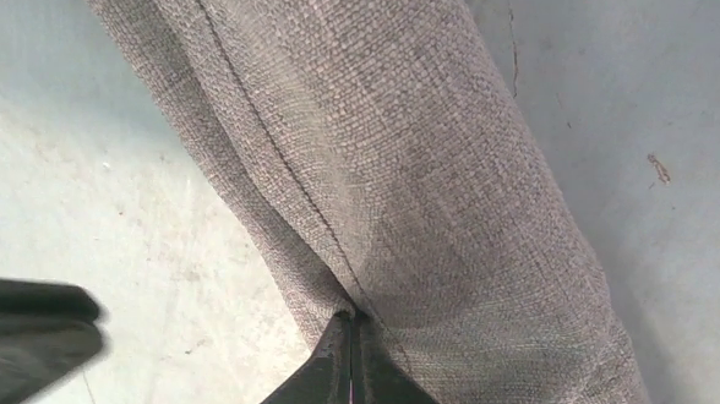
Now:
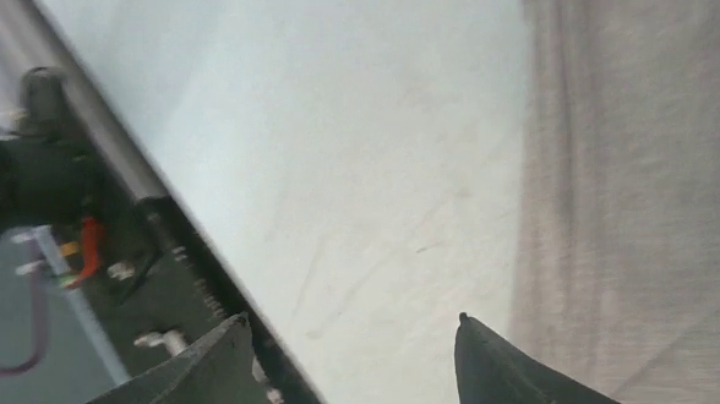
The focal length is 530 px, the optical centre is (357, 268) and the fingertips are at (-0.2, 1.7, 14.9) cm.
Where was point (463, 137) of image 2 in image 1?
[146, 201]
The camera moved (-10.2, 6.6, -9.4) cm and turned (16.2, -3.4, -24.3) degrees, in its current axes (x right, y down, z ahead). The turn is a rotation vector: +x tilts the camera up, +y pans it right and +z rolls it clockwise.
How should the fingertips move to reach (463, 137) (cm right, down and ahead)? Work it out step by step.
Match in image 1: (146, 201)
Lens distortion: small
With the camera's turn undone = (146, 201) rotated by (-16.2, 3.4, 24.3) degrees = (198, 275)
Disparity in x = 198 - 463 = -265 px
Pixels from centre = 198 - 357 = -159 px
Depth = (focal length · move right - pixels from centre · move ahead) / disparity = (530 · (-10.2) - (-159) · (-9.4)) / (-265) = (-5406 - 1494.6) / (-265) = -6900.6 / (-265) = 26.0 cm
Right of the camera = (x - centre x) · depth / focal length = (463 - 357) · 26.0 / 530 = 5.2 cm
Down from the camera = (y - centre y) · depth / focal length = (137 - 268) · 26.0 / 530 = -6.4 cm
Offset = (right, down, depth) - fingertips = (5.2, -6.4, 26.0) - (-0.2, 1.7, 14.9) = (5.4, -8.1, 11.1) cm
Would the fingertips close on that exact spot? no
